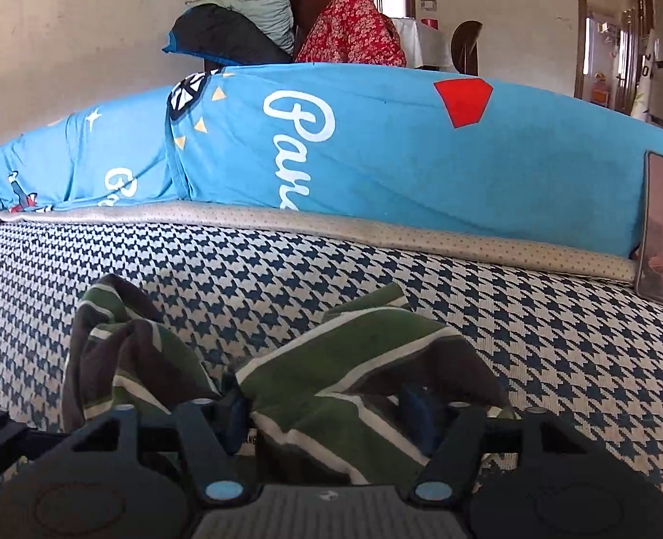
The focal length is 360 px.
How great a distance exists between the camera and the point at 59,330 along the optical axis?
0.272 metres

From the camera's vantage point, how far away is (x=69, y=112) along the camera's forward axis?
1040 millimetres

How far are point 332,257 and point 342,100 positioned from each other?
168 millimetres

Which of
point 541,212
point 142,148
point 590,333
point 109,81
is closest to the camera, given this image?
point 590,333

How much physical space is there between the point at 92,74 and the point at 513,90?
60.40 inches

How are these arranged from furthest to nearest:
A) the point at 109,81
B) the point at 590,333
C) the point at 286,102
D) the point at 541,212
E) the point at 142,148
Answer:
the point at 109,81 → the point at 142,148 → the point at 286,102 → the point at 541,212 → the point at 590,333

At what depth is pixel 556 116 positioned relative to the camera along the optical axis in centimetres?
28.7

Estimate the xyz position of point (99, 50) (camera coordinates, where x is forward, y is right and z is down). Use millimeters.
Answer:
(1048, -957, -948)

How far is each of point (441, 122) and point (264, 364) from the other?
29.6 cm

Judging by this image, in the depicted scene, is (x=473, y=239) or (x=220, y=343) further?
(x=473, y=239)

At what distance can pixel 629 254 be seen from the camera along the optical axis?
11.42 inches

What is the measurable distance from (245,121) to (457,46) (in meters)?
1.679

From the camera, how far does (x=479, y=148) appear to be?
320 mm

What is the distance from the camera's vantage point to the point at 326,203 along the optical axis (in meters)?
0.383

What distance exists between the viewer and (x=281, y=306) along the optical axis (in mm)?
279

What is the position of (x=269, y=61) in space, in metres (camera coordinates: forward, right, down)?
(1.238, -0.241, -0.836)

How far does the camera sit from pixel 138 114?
0.412 meters

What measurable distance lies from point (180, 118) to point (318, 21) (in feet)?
3.411

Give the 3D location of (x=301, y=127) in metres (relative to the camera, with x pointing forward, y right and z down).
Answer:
(0.363, -0.031, -0.154)

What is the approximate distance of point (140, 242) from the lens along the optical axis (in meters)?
0.381

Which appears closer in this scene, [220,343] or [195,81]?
[220,343]

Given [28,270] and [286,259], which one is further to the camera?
[28,270]

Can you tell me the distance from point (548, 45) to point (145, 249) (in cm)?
386.4
